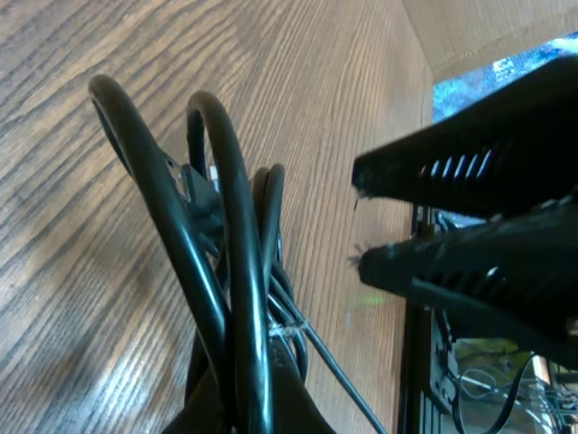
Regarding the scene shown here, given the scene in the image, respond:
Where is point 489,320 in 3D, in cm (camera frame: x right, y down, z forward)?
(6.2, 3.2, 12.5)

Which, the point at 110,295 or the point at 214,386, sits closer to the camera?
the point at 214,386

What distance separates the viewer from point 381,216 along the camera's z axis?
0.425 m

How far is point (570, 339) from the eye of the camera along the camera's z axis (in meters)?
0.121

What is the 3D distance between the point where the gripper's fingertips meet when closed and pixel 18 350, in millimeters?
90

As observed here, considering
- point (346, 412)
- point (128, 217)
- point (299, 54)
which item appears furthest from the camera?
point (299, 54)

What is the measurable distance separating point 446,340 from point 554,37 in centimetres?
62.9

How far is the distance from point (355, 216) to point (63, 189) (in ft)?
0.888

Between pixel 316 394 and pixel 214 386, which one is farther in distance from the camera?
pixel 316 394

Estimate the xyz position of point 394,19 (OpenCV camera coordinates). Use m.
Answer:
(0.171, -0.321, 0.650)

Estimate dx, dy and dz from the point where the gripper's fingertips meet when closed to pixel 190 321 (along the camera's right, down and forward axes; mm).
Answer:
(-40, 17, 94)

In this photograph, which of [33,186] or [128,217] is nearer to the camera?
[33,186]

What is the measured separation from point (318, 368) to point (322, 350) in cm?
1.3

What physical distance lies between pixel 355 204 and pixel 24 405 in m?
0.297

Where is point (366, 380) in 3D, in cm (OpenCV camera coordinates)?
(6.3, 13.4, 32.5)

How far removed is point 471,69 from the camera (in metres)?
0.807

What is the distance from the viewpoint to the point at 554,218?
10.2 cm

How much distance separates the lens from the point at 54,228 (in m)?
0.143

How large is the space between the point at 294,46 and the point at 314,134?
7.9cm

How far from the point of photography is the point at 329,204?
0.334m

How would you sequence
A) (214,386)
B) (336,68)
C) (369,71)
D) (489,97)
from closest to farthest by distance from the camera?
(214,386)
(489,97)
(336,68)
(369,71)

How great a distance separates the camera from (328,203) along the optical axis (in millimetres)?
332

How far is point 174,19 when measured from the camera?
0.726 feet

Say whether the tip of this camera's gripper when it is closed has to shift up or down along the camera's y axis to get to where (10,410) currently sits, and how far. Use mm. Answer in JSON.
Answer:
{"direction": "down", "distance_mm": 29}

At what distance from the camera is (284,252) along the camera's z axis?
0.873 feet

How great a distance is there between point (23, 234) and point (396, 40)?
0.638 m

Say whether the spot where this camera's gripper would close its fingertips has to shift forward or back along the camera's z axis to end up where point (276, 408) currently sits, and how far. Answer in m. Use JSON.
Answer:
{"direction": "back", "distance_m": 0.034}
